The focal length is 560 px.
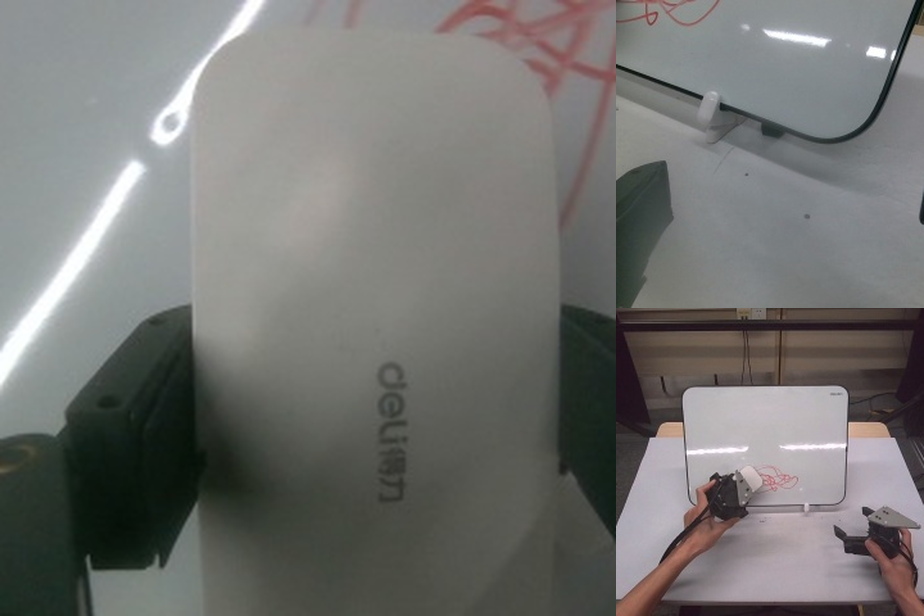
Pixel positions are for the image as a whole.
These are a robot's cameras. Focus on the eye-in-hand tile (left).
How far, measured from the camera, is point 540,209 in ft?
0.289

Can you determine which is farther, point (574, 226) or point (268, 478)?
point (574, 226)

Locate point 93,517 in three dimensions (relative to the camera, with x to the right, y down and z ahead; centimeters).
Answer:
(-2.7, 2.6, 7.0)

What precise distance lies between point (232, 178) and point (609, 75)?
3.57 inches

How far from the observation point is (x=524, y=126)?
0.088 m

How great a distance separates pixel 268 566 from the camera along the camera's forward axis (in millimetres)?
88

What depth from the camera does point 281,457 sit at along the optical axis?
0.087 meters

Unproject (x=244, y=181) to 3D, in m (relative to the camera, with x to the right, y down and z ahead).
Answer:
(-0.010, -0.020, 0.087)

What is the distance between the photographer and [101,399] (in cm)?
7.0

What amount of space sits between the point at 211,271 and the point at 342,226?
2.1cm

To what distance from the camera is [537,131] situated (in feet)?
0.290

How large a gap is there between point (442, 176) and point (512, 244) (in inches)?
0.61

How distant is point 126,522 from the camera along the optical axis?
0.070m

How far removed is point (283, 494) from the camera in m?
0.087

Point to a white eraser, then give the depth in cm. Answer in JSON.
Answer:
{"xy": [373, 319], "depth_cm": 8.7}

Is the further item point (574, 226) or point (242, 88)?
point (574, 226)

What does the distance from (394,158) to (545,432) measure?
0.165 feet
